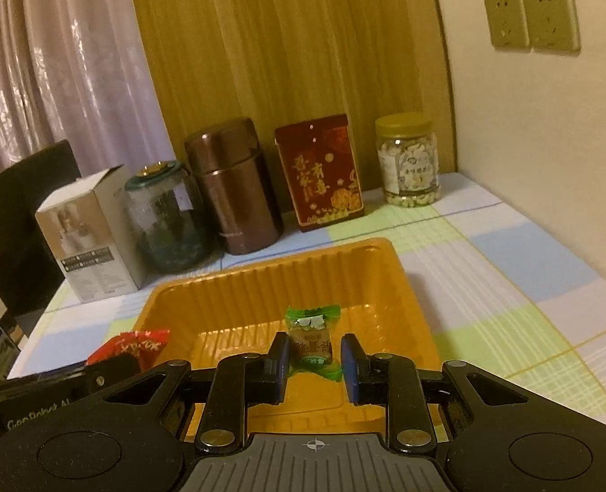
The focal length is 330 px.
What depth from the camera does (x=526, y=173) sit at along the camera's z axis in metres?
0.400

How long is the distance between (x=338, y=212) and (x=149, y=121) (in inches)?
44.08

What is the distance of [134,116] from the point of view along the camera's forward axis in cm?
123.1

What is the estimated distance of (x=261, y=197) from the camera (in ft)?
1.613

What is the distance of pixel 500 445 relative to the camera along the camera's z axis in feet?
0.154

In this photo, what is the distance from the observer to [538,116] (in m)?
0.335

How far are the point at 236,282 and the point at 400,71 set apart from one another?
0.444m

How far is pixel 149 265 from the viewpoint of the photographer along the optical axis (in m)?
0.531

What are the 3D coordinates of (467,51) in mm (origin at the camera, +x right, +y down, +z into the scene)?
(266, -326, 437)

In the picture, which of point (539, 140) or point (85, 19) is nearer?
point (539, 140)

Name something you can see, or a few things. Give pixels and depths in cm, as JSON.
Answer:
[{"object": "green-wrapped candy", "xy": [312, 339], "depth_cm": 13.3}]

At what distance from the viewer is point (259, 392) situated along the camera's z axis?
0.294 ft

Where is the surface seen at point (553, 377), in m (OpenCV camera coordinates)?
(0.212, 0.109, 0.208)

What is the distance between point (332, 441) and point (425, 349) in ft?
0.572

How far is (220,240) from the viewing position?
1.713 ft

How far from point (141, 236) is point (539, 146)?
59.5 centimetres

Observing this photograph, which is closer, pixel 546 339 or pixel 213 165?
pixel 546 339

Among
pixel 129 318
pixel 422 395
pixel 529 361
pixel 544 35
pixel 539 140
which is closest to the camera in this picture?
pixel 422 395
